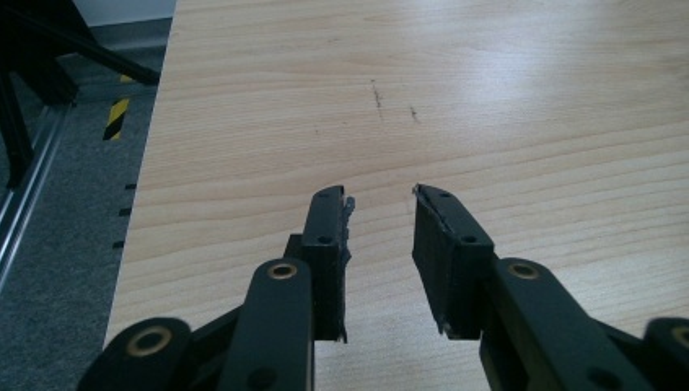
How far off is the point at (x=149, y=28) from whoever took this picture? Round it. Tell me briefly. The distance between the lens and the point at (x=149, y=28) is 1.29 m.
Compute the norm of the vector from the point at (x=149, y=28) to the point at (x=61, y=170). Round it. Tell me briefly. The distance from the point at (x=149, y=28) to the point at (x=61, y=170) is 0.62 m.
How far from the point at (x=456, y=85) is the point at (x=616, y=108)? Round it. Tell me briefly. Taking depth into account, the point at (x=616, y=108) and the point at (x=456, y=85) are 0.10 m apart.
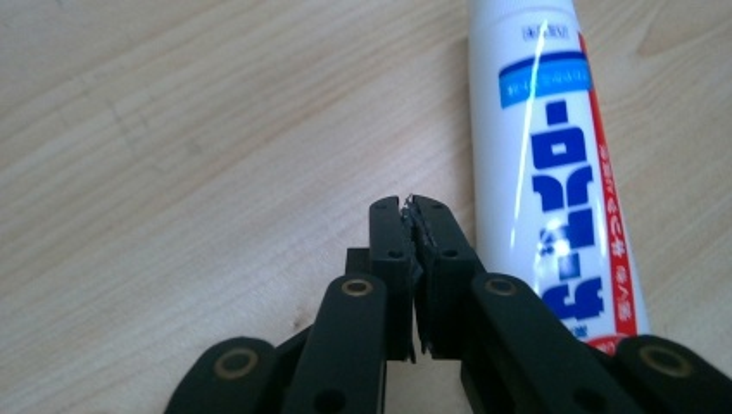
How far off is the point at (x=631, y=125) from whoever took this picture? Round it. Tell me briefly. The distance between the lens and the point at (x=631, y=125) is 0.16 m.
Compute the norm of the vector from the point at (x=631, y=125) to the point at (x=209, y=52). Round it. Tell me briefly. The distance from the point at (x=631, y=125) to the point at (x=209, y=52) is 0.18 m.
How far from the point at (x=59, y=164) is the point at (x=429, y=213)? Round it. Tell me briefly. Taking depth into account, the point at (x=429, y=213) and the point at (x=59, y=164) are 0.15 m apart.
